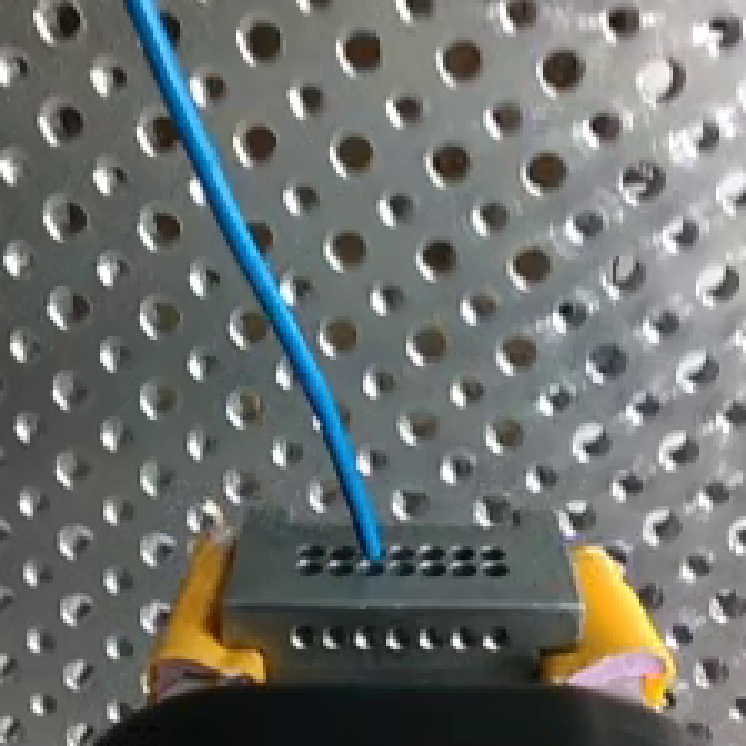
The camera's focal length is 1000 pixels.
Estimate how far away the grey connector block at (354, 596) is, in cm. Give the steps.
Physical size ≈ 3.8 cm
Edges: (224, 596), (577, 596)
Size in the image = 577 - 224 = 353 px
Depth = focal length * physical size / size in the image = 1000 * 3.8 / 353 = 10.8 cm
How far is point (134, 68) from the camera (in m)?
0.199
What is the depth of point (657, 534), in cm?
24.0
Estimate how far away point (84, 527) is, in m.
0.239
